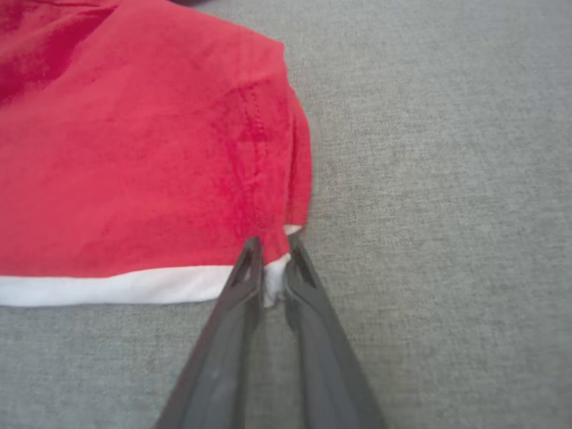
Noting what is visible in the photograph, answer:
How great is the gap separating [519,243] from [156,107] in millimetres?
150

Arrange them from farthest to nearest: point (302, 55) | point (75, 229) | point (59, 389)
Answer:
point (302, 55)
point (75, 229)
point (59, 389)

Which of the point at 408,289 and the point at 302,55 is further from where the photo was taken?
the point at 302,55

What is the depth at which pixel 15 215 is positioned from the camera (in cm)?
11.6

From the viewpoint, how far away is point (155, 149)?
0.125 metres

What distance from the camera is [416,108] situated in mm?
128

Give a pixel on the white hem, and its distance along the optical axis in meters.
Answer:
(80, 289), 0.102 meters

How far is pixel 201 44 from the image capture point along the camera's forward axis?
0.426 feet

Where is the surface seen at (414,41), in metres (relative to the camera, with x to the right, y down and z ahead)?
(0.067, -0.089, 0.156)

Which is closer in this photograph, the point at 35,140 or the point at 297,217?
the point at 297,217

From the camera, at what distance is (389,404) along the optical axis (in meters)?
0.073

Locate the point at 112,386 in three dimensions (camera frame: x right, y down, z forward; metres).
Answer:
(-0.053, 0.052, 0.083)

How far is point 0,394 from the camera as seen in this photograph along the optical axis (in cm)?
8.5

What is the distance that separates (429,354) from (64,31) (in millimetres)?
227

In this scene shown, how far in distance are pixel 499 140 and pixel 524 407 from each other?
0.093 meters

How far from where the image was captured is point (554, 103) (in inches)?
4.80

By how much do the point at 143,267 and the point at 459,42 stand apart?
182mm

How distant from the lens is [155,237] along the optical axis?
0.348 feet
